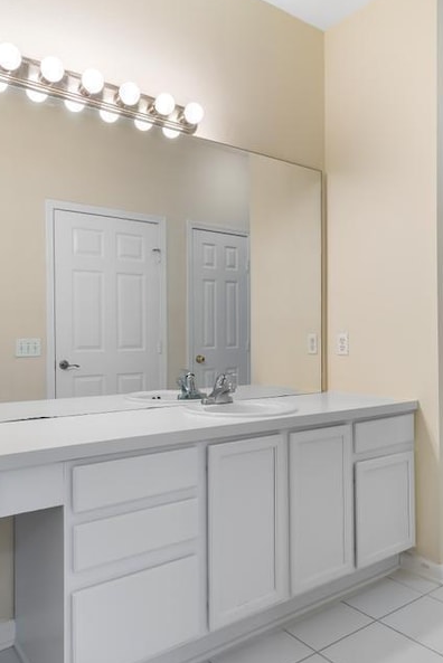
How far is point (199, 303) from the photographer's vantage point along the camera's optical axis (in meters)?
2.24

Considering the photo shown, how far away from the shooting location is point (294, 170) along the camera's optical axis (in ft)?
8.74

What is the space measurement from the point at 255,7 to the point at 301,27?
31 cm

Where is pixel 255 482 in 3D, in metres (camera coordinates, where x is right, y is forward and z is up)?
(0.11, 1.76, -0.51)

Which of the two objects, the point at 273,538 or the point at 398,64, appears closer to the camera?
the point at 273,538

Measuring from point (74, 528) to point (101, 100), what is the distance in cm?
150

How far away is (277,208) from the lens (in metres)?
2.55

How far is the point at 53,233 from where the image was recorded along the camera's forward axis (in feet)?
6.12

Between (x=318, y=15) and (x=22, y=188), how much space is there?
1.77m

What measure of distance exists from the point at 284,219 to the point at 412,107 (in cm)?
71

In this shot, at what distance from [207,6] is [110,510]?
2104mm

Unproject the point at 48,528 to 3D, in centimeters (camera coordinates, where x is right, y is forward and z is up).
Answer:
(-49, 147, -56)

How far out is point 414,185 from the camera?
237 centimetres

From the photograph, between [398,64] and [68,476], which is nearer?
[68,476]

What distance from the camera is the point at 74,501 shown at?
139cm

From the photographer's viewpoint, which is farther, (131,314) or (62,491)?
(131,314)

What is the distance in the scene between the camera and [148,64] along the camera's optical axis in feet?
7.10

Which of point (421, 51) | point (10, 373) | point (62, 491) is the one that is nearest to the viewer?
point (62, 491)

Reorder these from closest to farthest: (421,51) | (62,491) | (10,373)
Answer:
(62,491), (10,373), (421,51)

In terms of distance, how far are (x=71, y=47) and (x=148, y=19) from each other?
38cm

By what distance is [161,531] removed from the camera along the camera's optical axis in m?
1.53

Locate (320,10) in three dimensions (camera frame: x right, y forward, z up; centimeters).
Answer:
(47, 265, 153)

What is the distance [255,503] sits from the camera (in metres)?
1.76
